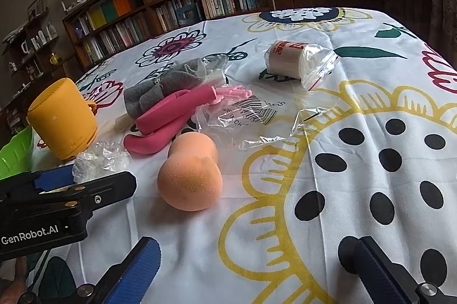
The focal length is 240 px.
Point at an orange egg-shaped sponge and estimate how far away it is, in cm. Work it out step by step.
Position in the image: (189, 178)
Opposite edges: (159, 171), (220, 171)
Size in the image = 220 - 159 = 61 px
Physical size ≈ 3.6 cm
Depth = focal length · physical size / size in the image = 240 · 3.6 / 61 = 14.2 cm
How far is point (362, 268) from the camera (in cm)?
9.9
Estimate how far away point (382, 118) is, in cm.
17.2
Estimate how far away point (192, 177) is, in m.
0.130
